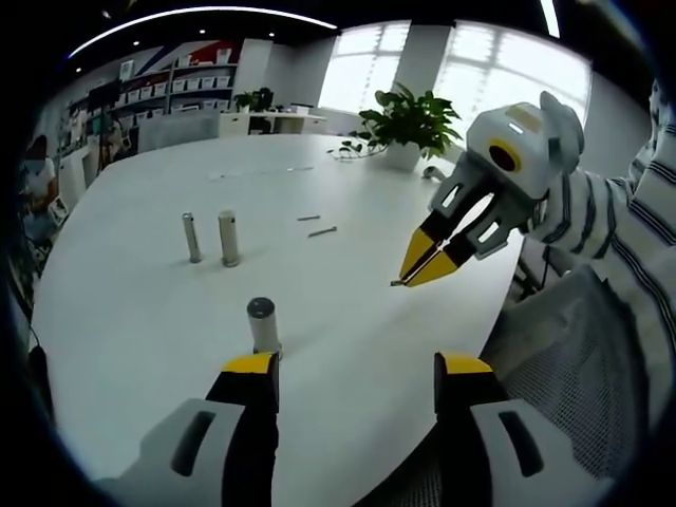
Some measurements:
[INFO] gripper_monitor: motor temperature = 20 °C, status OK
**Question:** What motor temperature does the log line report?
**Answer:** The log line reports a motor temperature of 20 °C.

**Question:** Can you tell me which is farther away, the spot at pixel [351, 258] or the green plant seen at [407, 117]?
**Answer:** green plant seen at [407, 117]

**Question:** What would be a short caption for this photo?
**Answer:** Grippers over a white table

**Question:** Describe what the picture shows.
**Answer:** A wide-angle view of a white table with small metal cylinders and pins on it, a yellow-tipped gripper reaching in from the right, and a potted plant and shelves in the background.

